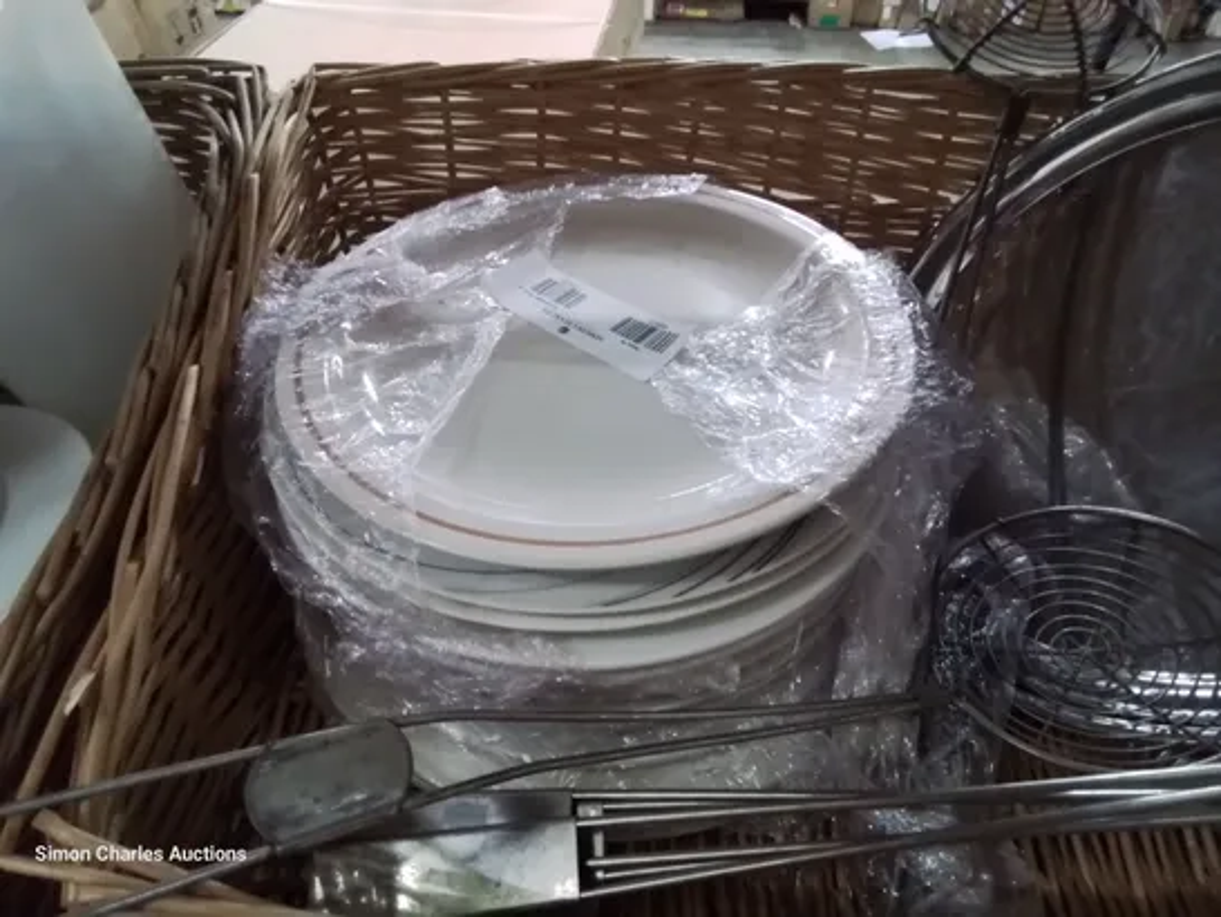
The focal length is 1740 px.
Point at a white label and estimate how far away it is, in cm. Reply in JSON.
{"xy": [587, 316], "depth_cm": 76.3}
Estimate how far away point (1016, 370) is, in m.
0.883
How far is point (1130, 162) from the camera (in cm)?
80.3
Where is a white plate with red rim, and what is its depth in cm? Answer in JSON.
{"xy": [573, 410], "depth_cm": 72.3}
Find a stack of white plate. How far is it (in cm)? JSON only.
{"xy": [571, 511], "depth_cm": 67.0}
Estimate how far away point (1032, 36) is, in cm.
79.3
